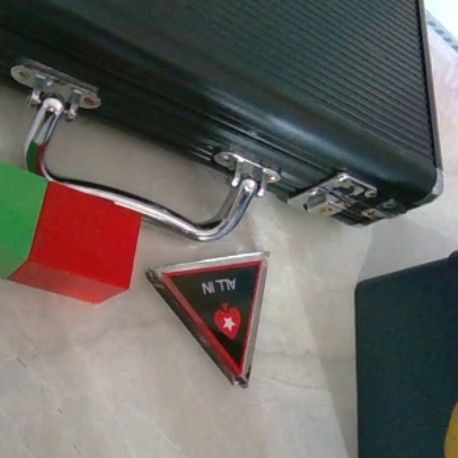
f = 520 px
Along where the gripper points, the separation between its tips and the green-red block @ x=41, y=229 is 9.4 centimeters.
Relative to where the gripper currently aims, the black case @ x=167, y=26 lies 0.7 centimeters left and 5.9 centimeters up.
To reach the green-red block @ x=41, y=229, the hand has to go left.
In the pointing direction, the distance still to close between the jaws and the black case @ x=167, y=26 is 14.0 centimeters.
